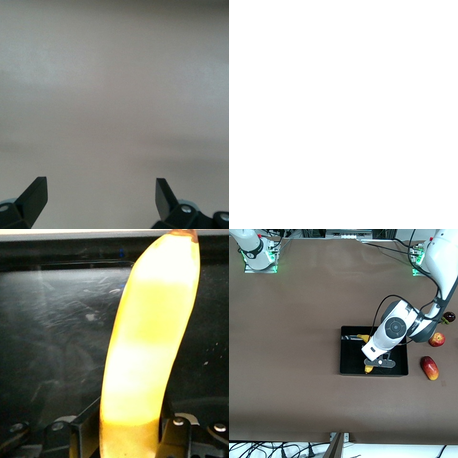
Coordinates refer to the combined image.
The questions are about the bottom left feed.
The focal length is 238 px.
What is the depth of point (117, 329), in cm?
11.6
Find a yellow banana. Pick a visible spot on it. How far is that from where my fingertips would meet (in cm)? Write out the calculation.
Where the fingertips would meet: at (134, 403), depth ≈ 16.4 cm
Yellow banana: at (147, 347), depth ≈ 11.6 cm
Ahead = object depth - fingertip depth = 11.6 - 16.4 = -4.8 cm
Right of the fingertips ≈ 1.0 cm
Down from the fingertips ≈ -4.6 cm
Distance = sqrt(ahead^2 + right^2 + down^2) = sqrt((-4.8)^2 + 1.0^2 + (-4.6)^2) = 6.7 cm
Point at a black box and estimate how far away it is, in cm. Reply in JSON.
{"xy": [44, 330], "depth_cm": 23.6}
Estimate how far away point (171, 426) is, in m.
0.113
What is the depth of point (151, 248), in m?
0.110
